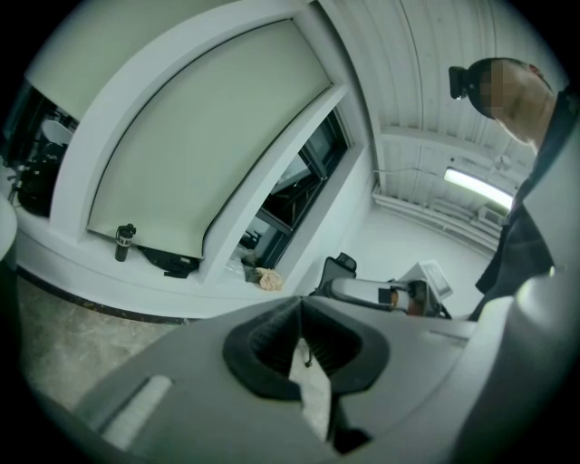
What's the range from the camera to the blind @ (207, 145)?
~60.5 cm
I want to know how far the surface at (402, 183) is from the camera.
~185.4 cm
Say the depth of the surface at (329, 232).
~156.0 cm
How far is the surface at (290, 243) from where the picture was taken?
~146.0 cm
distance from camera to the surface at (193, 284)?
~69.6 cm
How far off is the surface at (405, 245) from the blind @ (207, 145)?
~278.3 cm
